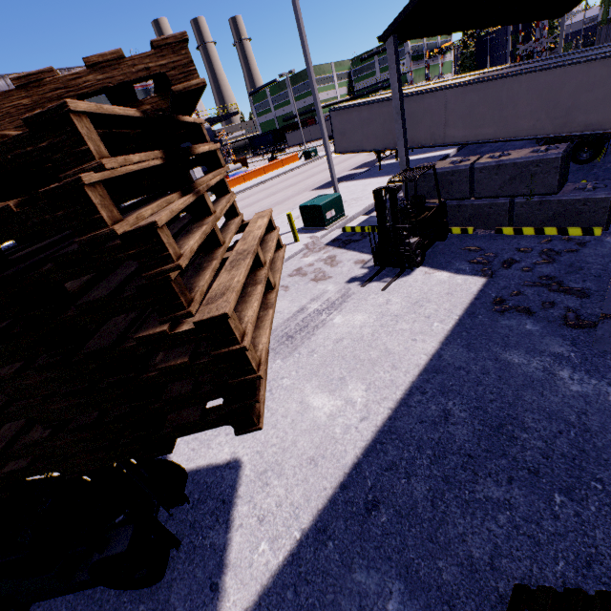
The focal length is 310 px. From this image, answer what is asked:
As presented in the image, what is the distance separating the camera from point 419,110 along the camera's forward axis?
55.0 ft

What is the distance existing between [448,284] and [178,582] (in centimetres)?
710

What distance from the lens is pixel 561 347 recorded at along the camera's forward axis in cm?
481

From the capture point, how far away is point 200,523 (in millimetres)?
4043

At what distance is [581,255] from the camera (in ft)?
22.0

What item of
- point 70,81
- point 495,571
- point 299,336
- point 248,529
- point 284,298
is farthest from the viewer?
point 284,298

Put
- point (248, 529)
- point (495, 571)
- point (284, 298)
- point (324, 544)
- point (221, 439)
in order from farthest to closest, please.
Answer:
1. point (284, 298)
2. point (221, 439)
3. point (248, 529)
4. point (324, 544)
5. point (495, 571)

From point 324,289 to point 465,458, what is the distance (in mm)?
5557

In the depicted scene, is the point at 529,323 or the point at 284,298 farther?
the point at 284,298

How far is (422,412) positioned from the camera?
14.8 ft

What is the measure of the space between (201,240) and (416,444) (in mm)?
3939

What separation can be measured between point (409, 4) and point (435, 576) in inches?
470

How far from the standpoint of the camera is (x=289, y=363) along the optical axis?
20.8ft

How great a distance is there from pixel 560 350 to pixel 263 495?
4.97m

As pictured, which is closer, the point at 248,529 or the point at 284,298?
the point at 248,529

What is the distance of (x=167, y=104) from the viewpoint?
2244 mm

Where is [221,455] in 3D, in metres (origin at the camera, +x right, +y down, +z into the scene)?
(-1.35, 2.39, 4.86)

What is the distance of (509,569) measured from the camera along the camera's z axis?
2.89 metres

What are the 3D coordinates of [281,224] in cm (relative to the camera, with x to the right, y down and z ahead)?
(-123, -408, 1547)

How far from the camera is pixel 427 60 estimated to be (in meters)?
55.3

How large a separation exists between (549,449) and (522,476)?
1.72ft

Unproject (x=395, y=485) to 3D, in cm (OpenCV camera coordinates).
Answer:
(112, 223, 378)
